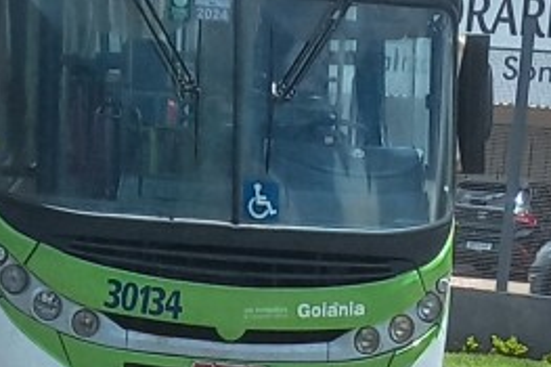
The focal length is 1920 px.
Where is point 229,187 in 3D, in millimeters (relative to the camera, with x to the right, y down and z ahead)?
(-232, 21, 9678)

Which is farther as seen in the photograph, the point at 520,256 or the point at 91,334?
the point at 520,256

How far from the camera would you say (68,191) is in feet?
31.5

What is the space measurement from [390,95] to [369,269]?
3.02 feet

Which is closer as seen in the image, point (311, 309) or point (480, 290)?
point (311, 309)

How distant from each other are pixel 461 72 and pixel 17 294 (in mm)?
2726

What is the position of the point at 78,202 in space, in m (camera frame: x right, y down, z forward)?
(-0.98, 0.10, 9.57)

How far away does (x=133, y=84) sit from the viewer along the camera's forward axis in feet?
31.7

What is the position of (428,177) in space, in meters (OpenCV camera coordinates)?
(0.80, -0.03, 10.18)

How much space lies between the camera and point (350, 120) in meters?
9.93

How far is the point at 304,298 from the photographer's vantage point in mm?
9790

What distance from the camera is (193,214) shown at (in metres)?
9.63

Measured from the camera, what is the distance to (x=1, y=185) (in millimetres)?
9604

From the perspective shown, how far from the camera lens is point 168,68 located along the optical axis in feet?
31.8

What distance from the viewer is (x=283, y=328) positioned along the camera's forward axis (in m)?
9.75

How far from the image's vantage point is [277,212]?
9723 mm

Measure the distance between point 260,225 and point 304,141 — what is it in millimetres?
508

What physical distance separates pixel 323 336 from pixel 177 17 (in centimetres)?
179

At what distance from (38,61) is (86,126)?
16.2 inches

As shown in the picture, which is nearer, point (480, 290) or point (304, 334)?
point (304, 334)

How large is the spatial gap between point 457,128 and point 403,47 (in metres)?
0.56
